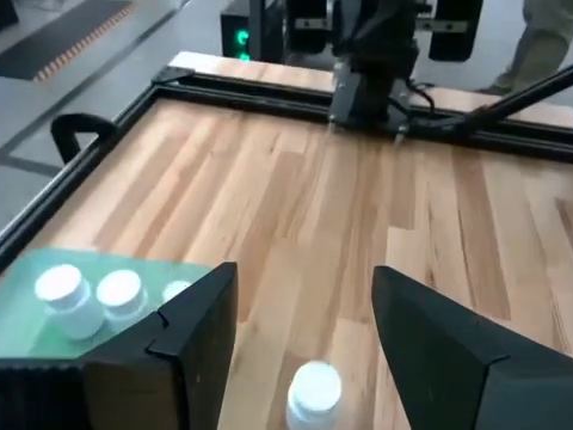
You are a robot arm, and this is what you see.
Q1. From where the fingers are now, what move reaches the white bottle @ <61, 288>? Give all three directions. Round it.
A1. Left by 8 inches / down by 4 inches / forward by 8 inches.

Q2. In the wrist camera image, what side-to-side and up-down translation aligns the tool tip with the white-capped bottle @ <122, 294>? Round it.
A2. Left by 6 inches / down by 5 inches.

Q3. Measured only along the gripper's pointing direction, how far away from the fingertips is the white-capped bottle @ <122, 294>? Round it.
A3. Approximately 7 inches.

Q4. L/R offset to the teal basket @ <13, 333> from the tips? Round it.
A4. Left by 11 inches.

Q5. In the gripper's frame of reference, is the teal basket up or down from the jaws' axis, and how much? Round it.
A5. Down by 7 inches.

